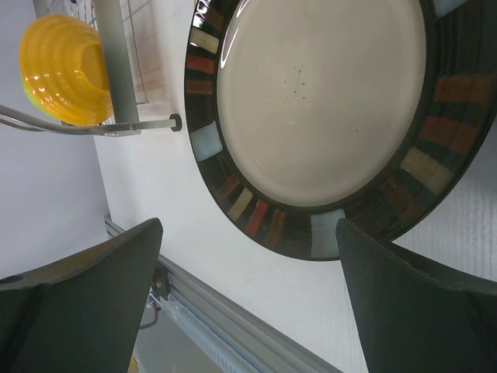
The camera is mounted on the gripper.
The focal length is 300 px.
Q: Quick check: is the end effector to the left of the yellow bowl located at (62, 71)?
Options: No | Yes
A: No
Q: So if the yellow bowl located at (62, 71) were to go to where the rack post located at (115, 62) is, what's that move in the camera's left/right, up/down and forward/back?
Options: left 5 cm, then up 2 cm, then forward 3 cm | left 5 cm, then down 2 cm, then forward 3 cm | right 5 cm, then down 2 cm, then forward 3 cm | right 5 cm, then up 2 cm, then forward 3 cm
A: right 5 cm, then up 2 cm, then forward 3 cm
